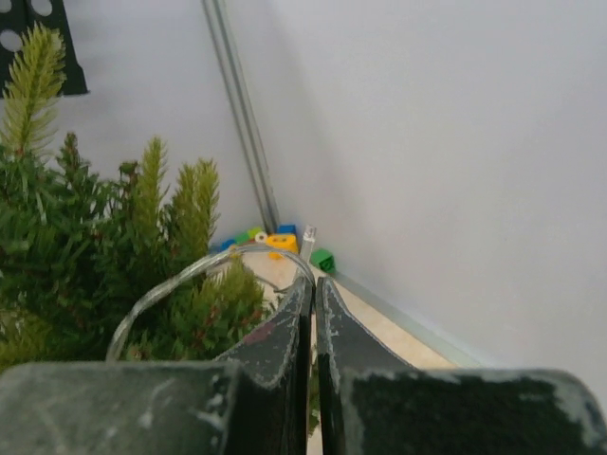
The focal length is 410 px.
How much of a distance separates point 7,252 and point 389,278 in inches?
21.34

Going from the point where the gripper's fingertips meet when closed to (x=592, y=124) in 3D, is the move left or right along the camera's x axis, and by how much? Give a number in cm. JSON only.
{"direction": "right", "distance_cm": 22.1}

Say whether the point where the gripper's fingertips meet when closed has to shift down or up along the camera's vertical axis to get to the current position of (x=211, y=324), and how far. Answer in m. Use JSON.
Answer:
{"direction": "down", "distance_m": 0.023}

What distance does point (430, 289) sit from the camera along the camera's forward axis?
0.56 meters

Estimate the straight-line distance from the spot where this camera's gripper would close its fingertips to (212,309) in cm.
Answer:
6.6

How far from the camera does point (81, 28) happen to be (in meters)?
0.63

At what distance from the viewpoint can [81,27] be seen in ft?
2.07

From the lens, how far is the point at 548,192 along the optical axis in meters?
0.36

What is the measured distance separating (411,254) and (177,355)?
43.5 cm

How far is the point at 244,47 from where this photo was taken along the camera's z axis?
0.72 metres

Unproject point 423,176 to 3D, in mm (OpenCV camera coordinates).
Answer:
(145, -61, 488)

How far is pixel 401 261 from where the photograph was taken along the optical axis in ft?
1.95

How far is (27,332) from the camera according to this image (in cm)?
17.3

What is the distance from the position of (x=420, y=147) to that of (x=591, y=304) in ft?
0.78

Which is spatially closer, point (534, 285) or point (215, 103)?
point (534, 285)

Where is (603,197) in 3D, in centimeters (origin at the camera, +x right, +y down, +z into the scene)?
(24.5, -2.5, 31.9)

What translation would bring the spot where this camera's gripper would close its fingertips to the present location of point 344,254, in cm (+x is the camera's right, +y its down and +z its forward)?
(7.0, 2.7, 58.1)

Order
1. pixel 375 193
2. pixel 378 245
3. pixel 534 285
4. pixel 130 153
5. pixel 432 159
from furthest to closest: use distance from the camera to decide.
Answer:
1. pixel 130 153
2. pixel 378 245
3. pixel 375 193
4. pixel 432 159
5. pixel 534 285

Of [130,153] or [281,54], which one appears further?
[130,153]

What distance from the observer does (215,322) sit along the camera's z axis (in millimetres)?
191

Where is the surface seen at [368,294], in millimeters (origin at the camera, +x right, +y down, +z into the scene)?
(109, 112, 680)

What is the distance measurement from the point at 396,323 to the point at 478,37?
0.40 m

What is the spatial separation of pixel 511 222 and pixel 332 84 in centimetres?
29.8

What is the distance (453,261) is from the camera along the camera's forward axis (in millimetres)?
502

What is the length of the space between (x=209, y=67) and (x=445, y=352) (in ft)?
2.04

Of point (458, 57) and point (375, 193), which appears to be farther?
point (375, 193)

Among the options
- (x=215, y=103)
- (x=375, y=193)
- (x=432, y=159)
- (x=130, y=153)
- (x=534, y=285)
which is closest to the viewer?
(x=534, y=285)
